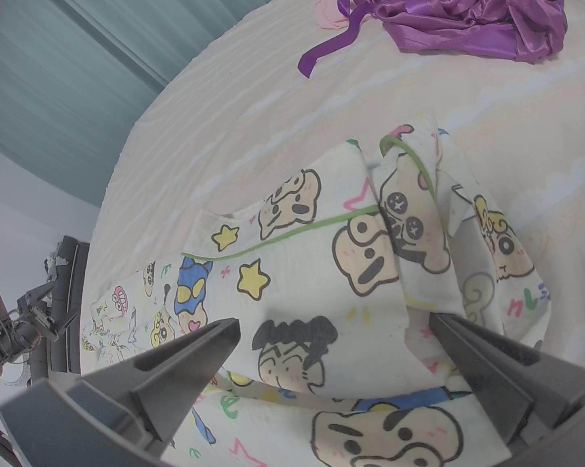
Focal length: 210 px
Who is nearer to the camera, the surface at (239, 264) or the surface at (429, 140)?
surface at (429, 140)
Who is nearer to the camera, the surface at (396, 197) or the surface at (289, 239)?
surface at (396, 197)
Who is nearer to the camera, the surface at (328, 231) or the surface at (153, 102)?
surface at (328, 231)
So how far is the surface at (429, 140) from the surface at (239, 264) in mm? Just the number.
127
